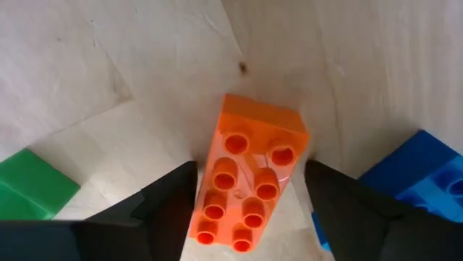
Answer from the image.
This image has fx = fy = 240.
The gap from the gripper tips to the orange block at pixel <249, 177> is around 1.9 centimeters.
